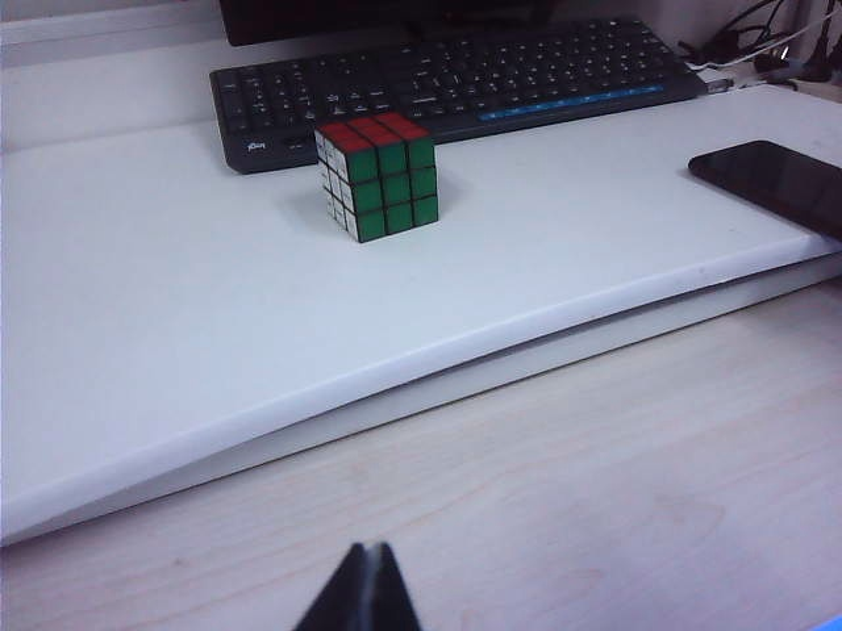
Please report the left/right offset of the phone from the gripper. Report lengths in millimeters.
235 mm right
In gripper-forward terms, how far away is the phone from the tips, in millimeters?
approximately 311 mm
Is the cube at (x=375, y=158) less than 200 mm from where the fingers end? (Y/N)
N
